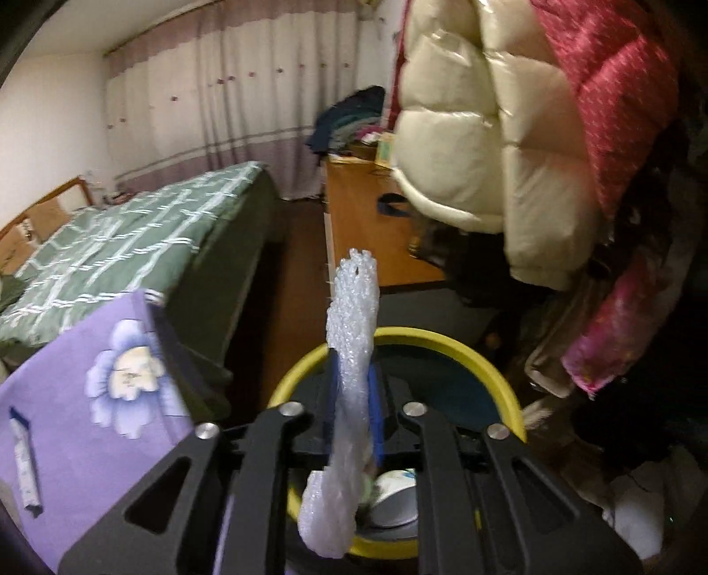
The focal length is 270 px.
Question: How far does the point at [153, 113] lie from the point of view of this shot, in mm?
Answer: About 1892 mm.

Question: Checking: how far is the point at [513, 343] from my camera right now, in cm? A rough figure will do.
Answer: Somewhere near 46 cm.

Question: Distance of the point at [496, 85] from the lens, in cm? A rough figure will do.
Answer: Close to 15 cm.

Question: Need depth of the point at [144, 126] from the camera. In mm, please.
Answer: 1940 mm, roughly.

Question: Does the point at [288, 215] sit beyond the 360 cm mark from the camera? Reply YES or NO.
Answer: NO.

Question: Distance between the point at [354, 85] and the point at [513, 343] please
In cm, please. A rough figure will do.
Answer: Around 283 cm, point to point.

